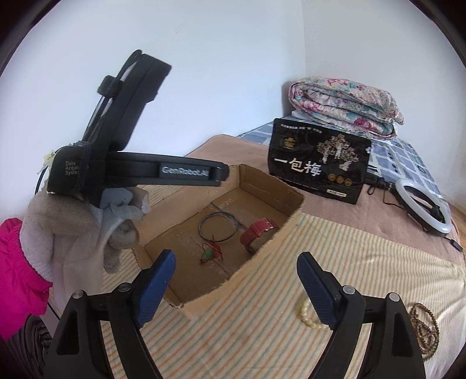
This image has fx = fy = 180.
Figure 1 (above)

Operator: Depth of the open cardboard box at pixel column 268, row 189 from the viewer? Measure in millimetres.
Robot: 346 mm
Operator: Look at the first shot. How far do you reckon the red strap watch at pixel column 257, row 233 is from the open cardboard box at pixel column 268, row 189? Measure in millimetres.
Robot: 132 mm
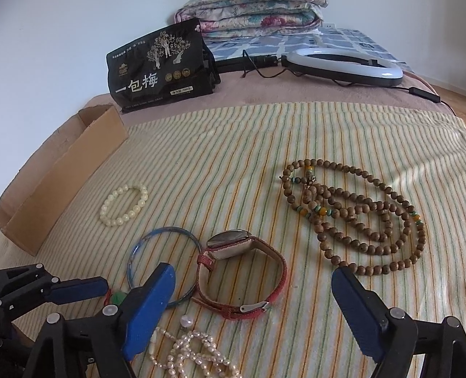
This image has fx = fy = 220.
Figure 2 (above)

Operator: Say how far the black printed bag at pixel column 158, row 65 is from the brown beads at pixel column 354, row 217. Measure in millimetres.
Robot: 427 mm
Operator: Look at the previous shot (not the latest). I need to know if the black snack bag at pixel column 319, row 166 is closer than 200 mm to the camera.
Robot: No
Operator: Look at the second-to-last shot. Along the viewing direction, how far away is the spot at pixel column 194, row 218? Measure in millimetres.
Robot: 337 mm
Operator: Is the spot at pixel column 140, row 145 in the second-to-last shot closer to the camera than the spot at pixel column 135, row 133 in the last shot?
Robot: No
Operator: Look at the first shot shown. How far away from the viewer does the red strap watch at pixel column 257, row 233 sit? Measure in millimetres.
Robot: 237 mm
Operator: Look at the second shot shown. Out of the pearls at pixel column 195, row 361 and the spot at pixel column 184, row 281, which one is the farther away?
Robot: The spot at pixel column 184, row 281
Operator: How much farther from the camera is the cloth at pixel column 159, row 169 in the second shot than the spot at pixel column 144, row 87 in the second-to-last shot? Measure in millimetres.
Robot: 156 mm
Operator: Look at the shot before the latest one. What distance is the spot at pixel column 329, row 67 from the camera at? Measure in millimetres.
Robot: 1002 mm
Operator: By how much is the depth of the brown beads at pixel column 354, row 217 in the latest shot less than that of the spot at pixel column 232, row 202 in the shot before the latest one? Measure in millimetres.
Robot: 213 mm
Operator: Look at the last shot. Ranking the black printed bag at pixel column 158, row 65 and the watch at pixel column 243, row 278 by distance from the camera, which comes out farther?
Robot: The black printed bag
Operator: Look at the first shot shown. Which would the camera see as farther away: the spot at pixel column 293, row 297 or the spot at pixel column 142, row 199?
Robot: The spot at pixel column 293, row 297
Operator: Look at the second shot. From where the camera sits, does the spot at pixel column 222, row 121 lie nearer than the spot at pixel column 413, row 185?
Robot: No
